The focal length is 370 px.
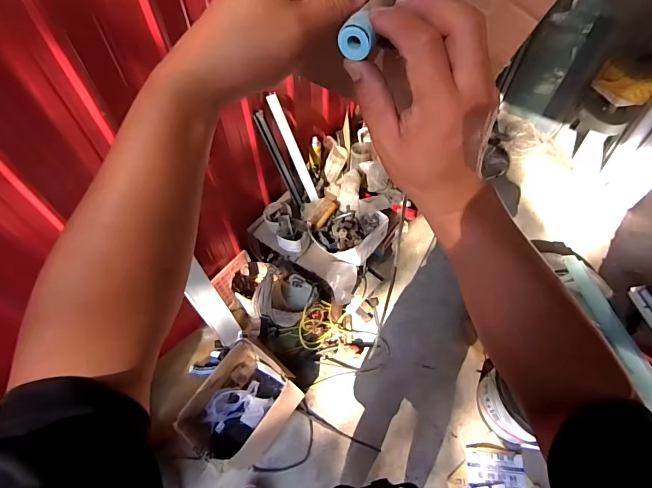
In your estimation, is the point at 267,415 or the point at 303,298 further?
the point at 303,298

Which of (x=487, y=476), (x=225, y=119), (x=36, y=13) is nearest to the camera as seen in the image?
(x=36, y=13)

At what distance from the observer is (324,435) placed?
61.68 inches

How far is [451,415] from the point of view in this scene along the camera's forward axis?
1.592 metres

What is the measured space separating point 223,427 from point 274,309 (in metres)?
0.517

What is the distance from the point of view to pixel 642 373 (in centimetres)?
146.6

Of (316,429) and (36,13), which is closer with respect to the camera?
(36,13)

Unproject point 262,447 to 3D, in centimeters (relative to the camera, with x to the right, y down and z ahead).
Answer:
(-25.3, 81.8, 149.4)

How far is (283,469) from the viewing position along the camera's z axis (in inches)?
59.35

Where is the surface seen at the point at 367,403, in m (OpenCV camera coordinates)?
(0.186, 0.705, 1.628)

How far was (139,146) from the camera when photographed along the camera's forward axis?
0.267 meters

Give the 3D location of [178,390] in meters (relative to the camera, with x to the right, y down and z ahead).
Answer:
(-0.652, 0.652, 1.686)

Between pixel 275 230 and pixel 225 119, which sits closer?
pixel 225 119

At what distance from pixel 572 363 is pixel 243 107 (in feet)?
4.174

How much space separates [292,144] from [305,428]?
117.7cm

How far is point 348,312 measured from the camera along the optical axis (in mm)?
1813

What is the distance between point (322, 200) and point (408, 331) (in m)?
0.747

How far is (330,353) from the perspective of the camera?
172.6 cm

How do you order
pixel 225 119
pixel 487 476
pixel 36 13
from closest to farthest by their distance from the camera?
pixel 36 13, pixel 225 119, pixel 487 476

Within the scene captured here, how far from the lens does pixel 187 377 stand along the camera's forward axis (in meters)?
1.747

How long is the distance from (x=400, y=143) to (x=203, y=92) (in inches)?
5.69

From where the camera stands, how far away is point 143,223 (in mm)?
286

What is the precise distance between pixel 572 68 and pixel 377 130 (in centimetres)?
270.5
